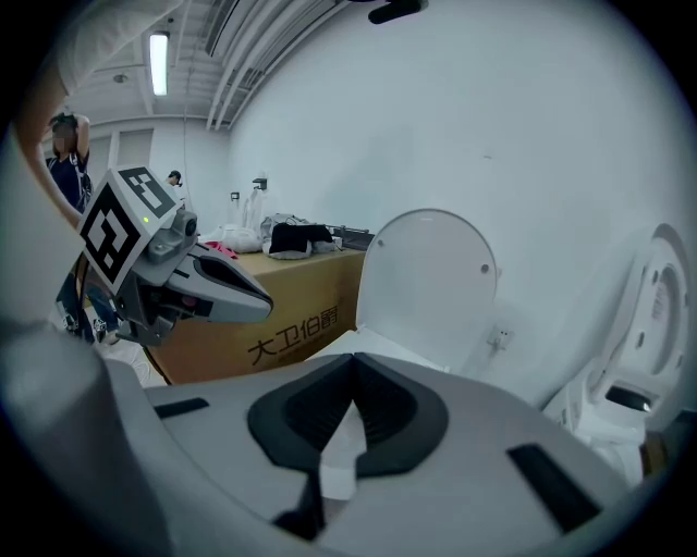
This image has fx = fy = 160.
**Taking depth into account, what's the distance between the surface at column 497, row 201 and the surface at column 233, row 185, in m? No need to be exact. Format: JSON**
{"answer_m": 3.40}

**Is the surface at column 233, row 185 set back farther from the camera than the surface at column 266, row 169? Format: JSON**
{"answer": true}

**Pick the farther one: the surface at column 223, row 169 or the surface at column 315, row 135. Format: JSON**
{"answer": "surface at column 223, row 169"}

